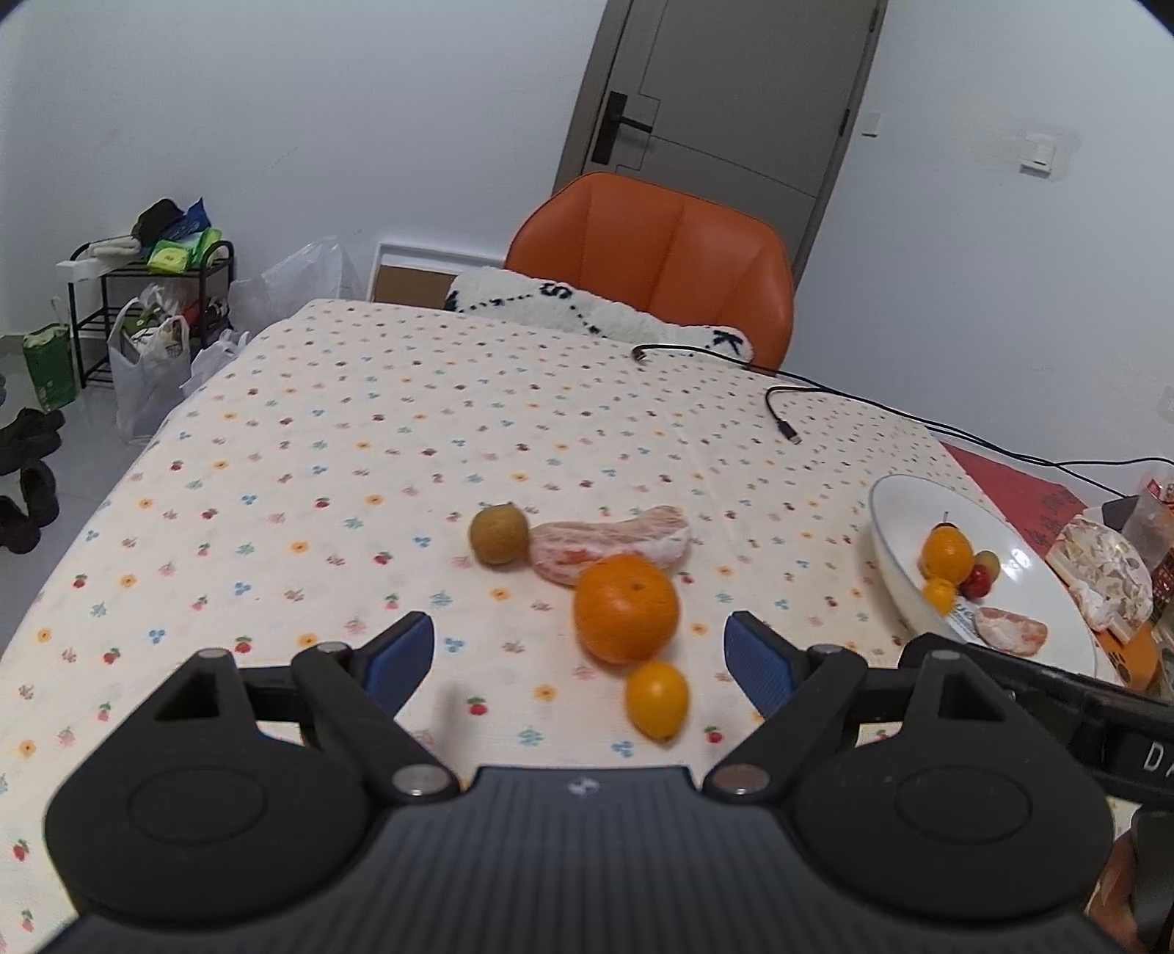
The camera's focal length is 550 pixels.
is the tangerine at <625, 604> less than 7 cm across
Answer in JSON. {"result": true}
In the picture, would the tangerine be moved right or left to get to the small red fruit at <976, 584>? Answer in JSON. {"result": "right"}
Answer farther or closer: relative to the camera, which way must the small red fruit at <976, 584> move to reach the tangerine? Answer in JSON. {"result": "closer"}
